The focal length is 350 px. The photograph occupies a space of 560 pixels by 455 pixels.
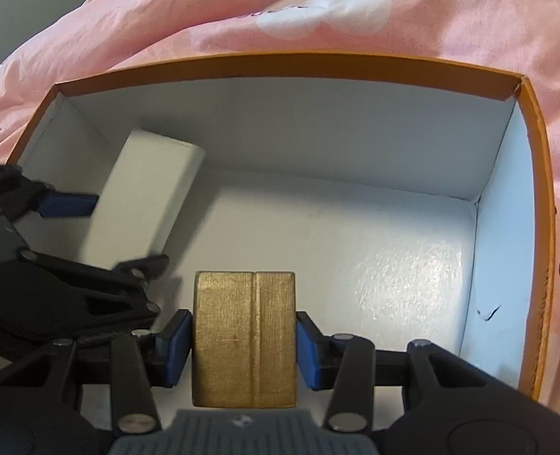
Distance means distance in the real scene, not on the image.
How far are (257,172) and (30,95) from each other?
0.365m

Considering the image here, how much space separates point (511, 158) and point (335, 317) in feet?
0.445

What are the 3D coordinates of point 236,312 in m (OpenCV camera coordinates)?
(-0.016, 0.032, 0.132)

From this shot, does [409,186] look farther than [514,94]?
Yes

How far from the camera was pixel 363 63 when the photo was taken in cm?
14.3

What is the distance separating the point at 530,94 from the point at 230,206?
209 millimetres

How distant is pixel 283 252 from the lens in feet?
0.788

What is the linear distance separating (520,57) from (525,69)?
0.40 inches

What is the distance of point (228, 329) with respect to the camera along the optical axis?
5.08 inches

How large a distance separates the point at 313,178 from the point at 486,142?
126 mm

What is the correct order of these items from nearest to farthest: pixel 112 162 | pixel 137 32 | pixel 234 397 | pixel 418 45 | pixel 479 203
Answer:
pixel 234 397 → pixel 479 203 → pixel 418 45 → pixel 112 162 → pixel 137 32

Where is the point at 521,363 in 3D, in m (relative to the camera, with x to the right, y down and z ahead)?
(0.079, 0.042, 0.090)

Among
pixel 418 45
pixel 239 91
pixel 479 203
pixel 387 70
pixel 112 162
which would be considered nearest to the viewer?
pixel 387 70

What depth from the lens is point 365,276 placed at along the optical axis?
8.63 inches

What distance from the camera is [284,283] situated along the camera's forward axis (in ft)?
0.449

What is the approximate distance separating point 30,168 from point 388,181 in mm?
250

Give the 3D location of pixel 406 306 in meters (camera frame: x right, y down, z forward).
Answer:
(0.077, 0.047, 0.205)

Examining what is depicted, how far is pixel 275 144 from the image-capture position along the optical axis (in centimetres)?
22.3

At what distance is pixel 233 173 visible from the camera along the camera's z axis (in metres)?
0.272

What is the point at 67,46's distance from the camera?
348 mm

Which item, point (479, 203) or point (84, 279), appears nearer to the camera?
point (84, 279)

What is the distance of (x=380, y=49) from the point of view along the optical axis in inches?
10.21

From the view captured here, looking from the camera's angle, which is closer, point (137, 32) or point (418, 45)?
point (418, 45)
